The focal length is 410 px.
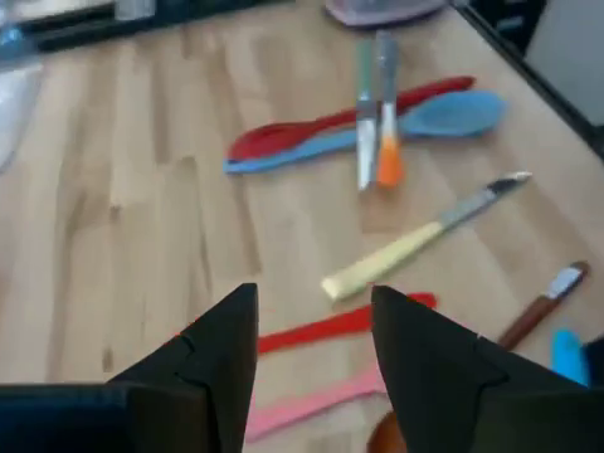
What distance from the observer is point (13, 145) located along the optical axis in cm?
44.6

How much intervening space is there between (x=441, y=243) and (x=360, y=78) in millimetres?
224

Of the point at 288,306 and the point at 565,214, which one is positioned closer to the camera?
the point at 288,306

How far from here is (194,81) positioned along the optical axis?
493 millimetres

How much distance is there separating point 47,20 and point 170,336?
55.5cm

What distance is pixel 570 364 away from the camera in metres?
0.246

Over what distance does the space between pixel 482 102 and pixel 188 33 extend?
39.5cm

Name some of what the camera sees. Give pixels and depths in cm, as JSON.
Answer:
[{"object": "cream-handled knife", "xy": [419, 239], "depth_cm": 33.0}, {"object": "red spatula", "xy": [341, 324], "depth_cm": 29.8}, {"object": "pink spatula", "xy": [306, 405], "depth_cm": 26.7}, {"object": "red spoon", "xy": [351, 116], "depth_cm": 41.5}, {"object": "blue spoon", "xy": [425, 120], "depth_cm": 40.1}]

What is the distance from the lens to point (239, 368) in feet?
0.259

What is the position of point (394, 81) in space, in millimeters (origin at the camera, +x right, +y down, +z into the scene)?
(100, -158, 451)

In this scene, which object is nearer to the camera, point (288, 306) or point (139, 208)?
point (288, 306)

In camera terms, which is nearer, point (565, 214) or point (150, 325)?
point (150, 325)

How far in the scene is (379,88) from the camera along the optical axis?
1.463 feet

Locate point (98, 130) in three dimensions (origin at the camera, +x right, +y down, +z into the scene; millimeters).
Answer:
(-232, -110, 451)

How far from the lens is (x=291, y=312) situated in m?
0.309

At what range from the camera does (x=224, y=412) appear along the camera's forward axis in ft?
0.227

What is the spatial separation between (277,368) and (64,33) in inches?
22.13

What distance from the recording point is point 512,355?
0.070 metres
